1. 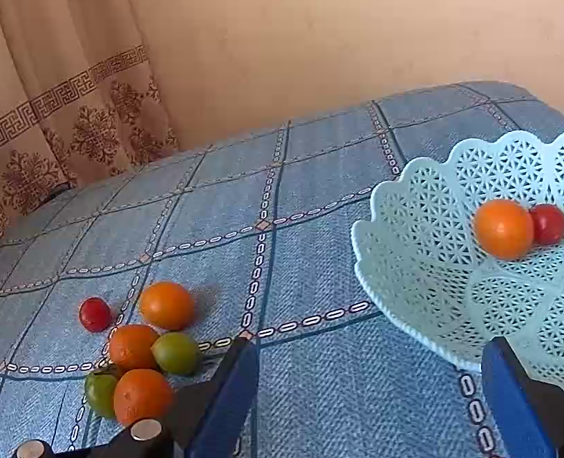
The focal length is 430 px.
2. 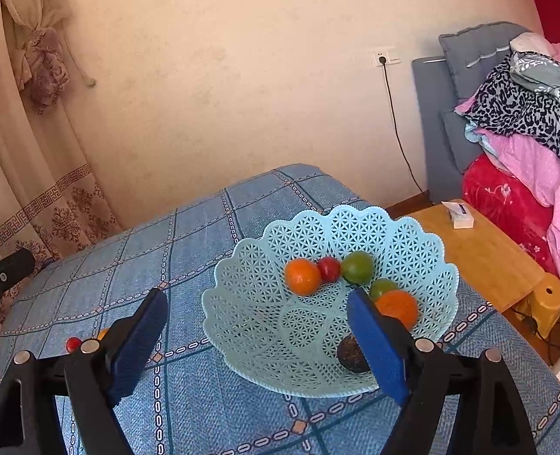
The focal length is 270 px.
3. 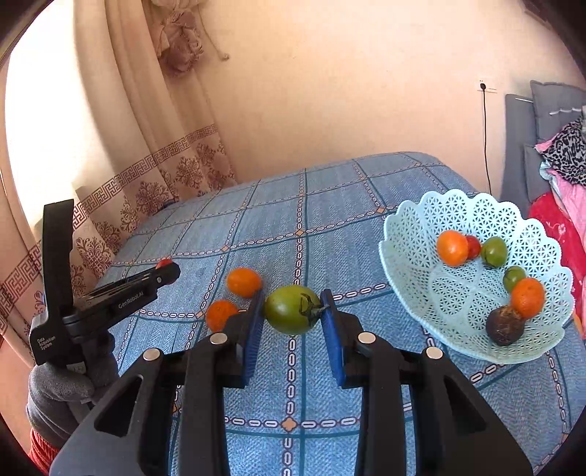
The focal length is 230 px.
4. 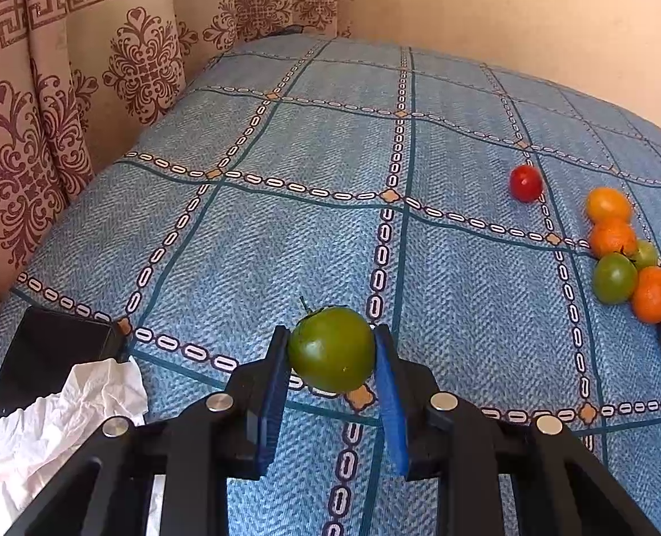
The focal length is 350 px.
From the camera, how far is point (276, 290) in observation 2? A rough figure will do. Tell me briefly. Roughly 28 cm from the viewpoint.
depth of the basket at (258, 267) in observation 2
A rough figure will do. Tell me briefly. Somewhere near 28 cm.
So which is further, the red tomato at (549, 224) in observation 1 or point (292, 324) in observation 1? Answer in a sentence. Point (292, 324) in observation 1 is the farther one.
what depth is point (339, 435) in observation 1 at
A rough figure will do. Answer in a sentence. It's 19 cm away.
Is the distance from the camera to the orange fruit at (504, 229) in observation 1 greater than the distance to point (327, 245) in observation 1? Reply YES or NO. NO
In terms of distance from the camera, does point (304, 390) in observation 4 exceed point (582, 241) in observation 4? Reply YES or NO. NO
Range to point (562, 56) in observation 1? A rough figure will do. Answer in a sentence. It's about 97 cm away.
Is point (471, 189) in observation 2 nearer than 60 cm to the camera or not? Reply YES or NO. NO
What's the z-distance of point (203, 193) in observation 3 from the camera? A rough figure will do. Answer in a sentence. That's 87 cm.
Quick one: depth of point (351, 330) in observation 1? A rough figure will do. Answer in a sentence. I'd say 25 cm.
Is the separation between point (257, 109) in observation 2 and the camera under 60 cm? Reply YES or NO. NO
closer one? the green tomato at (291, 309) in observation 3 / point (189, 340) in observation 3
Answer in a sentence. The green tomato at (291, 309) in observation 3 is in front.
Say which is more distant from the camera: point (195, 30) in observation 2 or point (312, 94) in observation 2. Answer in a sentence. It would be point (312, 94) in observation 2.
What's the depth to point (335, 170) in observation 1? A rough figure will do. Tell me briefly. Maybe 42 cm.
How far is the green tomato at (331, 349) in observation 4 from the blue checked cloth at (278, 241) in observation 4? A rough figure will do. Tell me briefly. Straight line: 11 cm.
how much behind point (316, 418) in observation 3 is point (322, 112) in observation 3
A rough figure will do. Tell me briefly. By about 82 cm.
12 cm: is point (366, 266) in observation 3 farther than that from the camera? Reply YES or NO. YES
